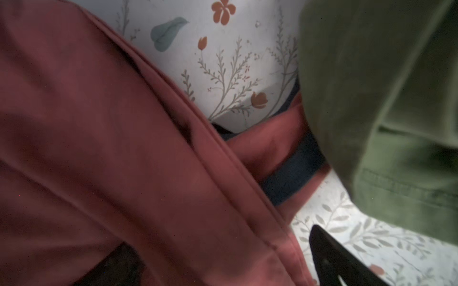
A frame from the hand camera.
Along where the gripper points, the separation between its tips and the salmon-pink cloth near [83, 117] is 1.8 cm.
The side of the gripper that the salmon-pink cloth near [83, 117] is on is the left.
The up/down move of the end effector in its own frame that lines it up with the salmon-pink cloth near [83, 117] is 6.2 cm up.
